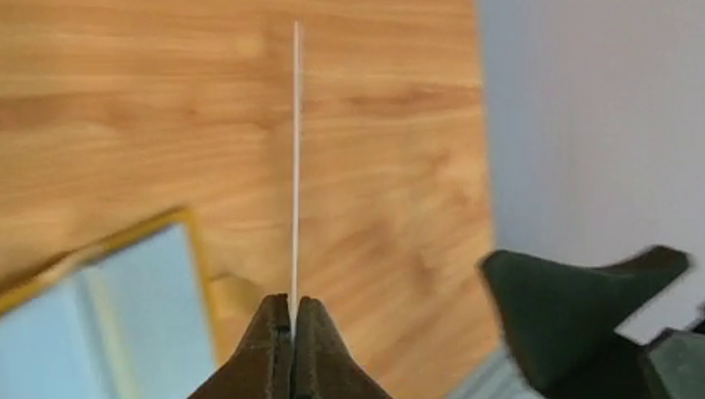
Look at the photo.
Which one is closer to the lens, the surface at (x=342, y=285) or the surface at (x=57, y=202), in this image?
The surface at (x=57, y=202).
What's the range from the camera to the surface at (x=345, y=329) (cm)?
48.7 cm.
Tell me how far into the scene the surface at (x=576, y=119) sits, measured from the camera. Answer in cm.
71.6 cm.
